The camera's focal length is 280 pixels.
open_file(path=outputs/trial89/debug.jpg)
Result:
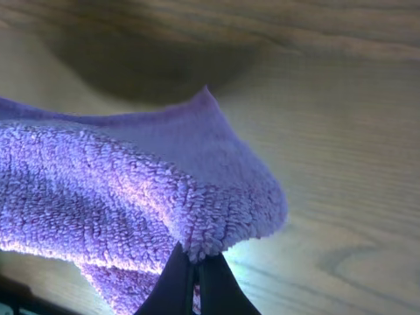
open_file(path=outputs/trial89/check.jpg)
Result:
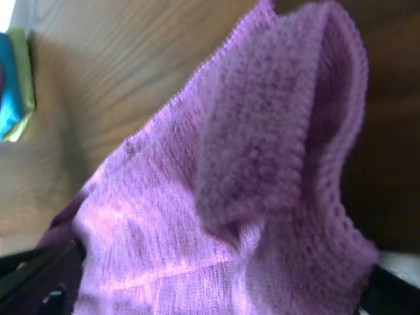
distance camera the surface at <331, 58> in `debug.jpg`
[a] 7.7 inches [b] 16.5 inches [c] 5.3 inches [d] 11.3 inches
[d]

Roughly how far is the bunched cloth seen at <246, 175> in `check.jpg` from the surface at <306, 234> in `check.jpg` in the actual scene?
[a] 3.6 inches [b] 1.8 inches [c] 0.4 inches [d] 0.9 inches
[d]

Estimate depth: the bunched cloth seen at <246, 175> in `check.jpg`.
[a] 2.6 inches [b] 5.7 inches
[a]

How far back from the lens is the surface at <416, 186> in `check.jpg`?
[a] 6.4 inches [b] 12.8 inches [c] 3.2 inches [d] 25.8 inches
[c]

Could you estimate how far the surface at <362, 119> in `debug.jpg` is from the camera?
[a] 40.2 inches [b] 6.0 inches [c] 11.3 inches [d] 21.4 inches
[c]

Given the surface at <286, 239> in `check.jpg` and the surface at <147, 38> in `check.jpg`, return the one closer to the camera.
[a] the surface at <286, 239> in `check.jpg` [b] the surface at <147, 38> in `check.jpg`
[a]

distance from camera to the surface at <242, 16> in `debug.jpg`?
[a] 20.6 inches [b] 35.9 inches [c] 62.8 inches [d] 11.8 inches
[d]

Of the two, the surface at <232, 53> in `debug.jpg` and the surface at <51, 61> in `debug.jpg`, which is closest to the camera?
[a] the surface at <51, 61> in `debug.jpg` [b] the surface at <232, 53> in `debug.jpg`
[b]

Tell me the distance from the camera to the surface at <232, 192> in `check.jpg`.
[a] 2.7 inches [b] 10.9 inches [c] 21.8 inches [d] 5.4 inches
[a]

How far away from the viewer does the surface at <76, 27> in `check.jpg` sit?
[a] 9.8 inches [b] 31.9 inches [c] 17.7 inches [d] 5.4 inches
[a]

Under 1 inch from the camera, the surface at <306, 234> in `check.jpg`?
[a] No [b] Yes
[a]

